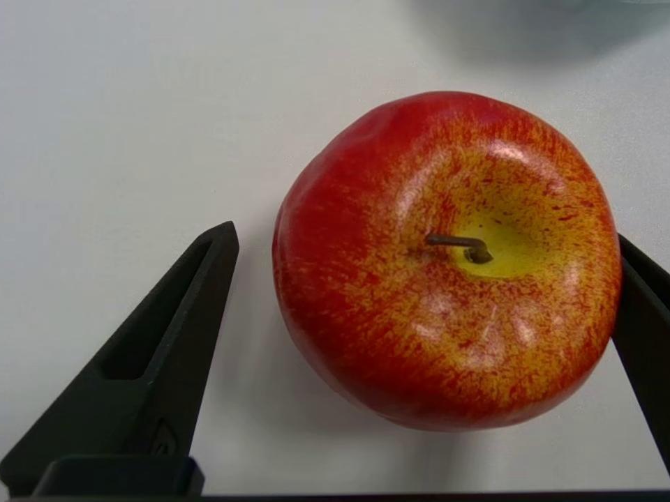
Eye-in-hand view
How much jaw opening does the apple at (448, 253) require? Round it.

roughly 7 cm

